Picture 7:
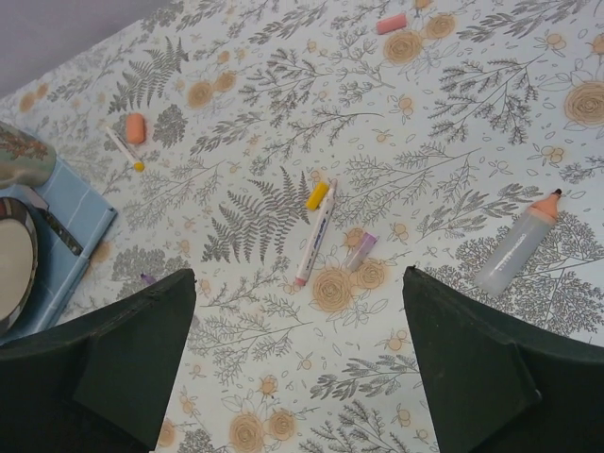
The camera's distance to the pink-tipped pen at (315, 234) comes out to 37.5 cm.
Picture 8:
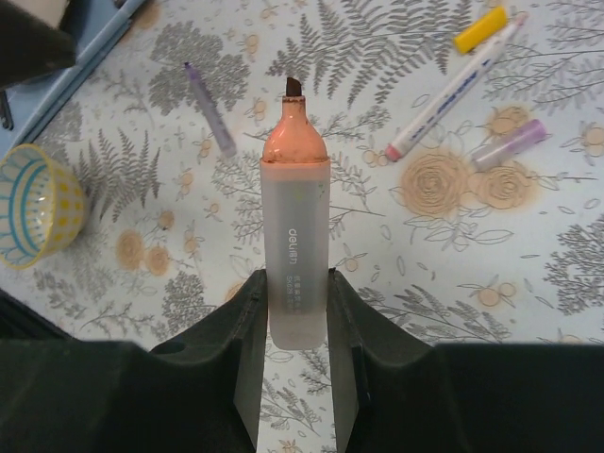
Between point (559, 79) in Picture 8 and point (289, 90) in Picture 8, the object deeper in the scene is point (559, 79) in Picture 8.
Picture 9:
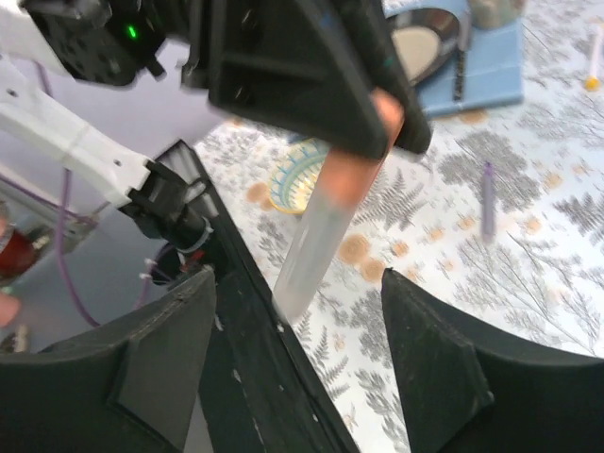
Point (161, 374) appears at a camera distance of 9.3 cm.
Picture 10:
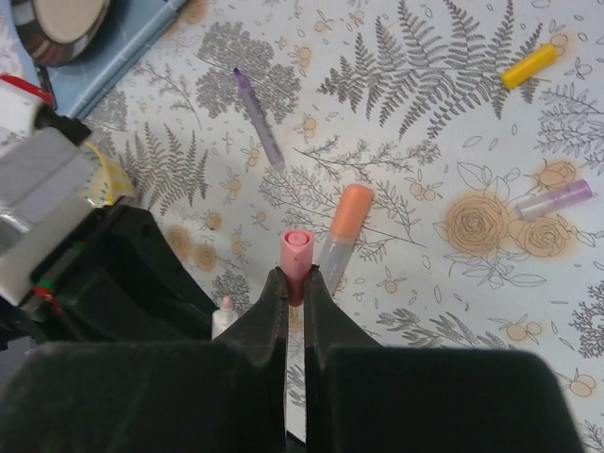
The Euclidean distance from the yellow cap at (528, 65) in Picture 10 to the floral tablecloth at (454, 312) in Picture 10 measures 17.0 cm.
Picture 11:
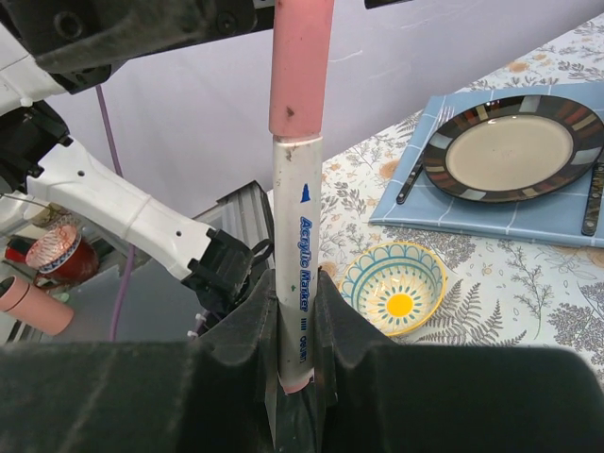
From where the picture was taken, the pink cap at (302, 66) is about 7.8 cm away.
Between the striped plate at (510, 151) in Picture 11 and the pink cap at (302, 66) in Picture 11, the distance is 54.0 cm.
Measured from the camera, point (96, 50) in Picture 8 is 38.8 cm away.
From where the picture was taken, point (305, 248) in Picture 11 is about 10.0 cm away.
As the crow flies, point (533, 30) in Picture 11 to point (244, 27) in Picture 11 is 79.0 cm.
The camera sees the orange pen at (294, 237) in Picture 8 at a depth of 12.8 cm.
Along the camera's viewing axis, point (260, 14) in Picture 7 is 47.6 cm out.
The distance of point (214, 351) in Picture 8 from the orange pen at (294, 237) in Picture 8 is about 6.5 cm.
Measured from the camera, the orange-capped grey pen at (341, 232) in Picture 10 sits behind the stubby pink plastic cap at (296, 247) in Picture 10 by 15.1 cm.
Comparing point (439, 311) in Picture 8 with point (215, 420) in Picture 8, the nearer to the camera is point (215, 420) in Picture 8.
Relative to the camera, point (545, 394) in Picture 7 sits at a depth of 6.3 cm.
